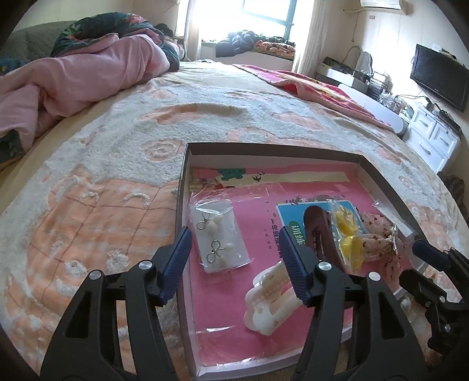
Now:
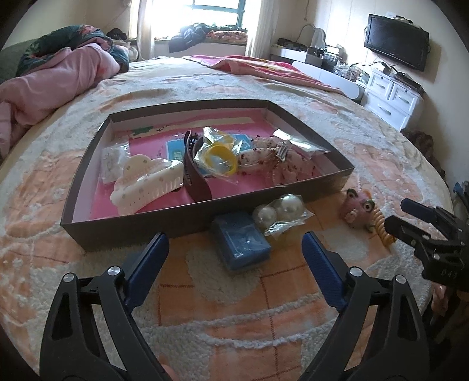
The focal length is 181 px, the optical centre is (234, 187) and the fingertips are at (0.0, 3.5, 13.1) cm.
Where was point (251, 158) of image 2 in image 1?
[371, 246]
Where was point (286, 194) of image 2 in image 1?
[403, 298]
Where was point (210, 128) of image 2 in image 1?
[332, 200]
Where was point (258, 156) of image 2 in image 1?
[377, 245]
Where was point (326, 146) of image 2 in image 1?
[414, 226]
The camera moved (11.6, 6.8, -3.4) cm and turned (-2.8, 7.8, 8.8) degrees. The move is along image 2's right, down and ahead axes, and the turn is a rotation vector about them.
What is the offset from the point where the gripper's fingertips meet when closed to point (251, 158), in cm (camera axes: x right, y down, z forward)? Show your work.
In image 1: (371, 246)
Lens distortion: too large to triangulate
Estimated depth ≈ 20.1 cm
Right of the camera = (x - centre x) * depth / focal length = (251 - 234) * 20.1 / 181 = 1.9 cm
Down from the camera = (y - centre y) * depth / focal length = (158 - 187) * 20.1 / 181 = -3.2 cm
From the fingertips = (right, down, depth) - fingertips = (1.9, -3.2, 20.1) - (0.0, 3.5, 13.1) = (1.9, -6.7, 7.0) cm
Between the fingers? no
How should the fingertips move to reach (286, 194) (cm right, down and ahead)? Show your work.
In image 1: (403, 298)
Lens distortion: too large to triangulate
Estimated depth ≈ 14.3 cm
Right of the camera ≈ 4.3 cm
Down from the camera ≈ 0.6 cm
From the fingertips = (right, down, depth) - fingertips = (4.3, 0.6, 14.3) - (0.0, 3.5, 13.1) = (4.3, -2.9, 1.2) cm
Between the fingers? no
